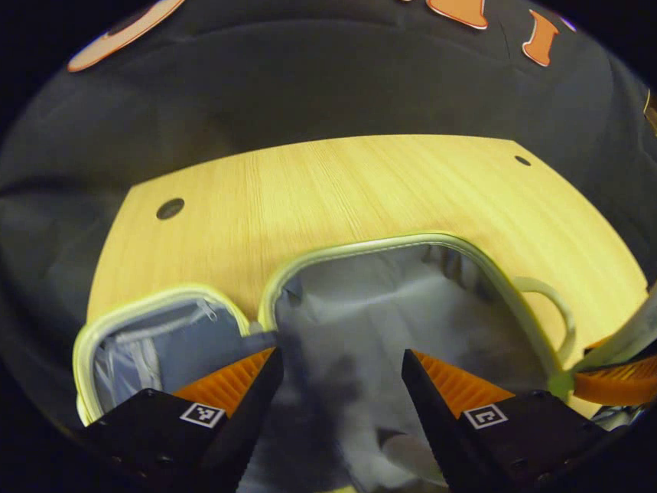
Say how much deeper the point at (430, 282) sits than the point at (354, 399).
6.6 centimeters
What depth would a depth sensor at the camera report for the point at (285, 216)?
36.9 centimeters
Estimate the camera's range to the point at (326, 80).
33.9 centimeters
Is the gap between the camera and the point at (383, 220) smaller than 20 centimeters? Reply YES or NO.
NO
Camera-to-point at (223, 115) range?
35.0 centimeters
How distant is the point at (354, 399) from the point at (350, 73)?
53.6 centimeters
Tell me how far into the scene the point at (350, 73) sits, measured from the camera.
33.2 centimeters
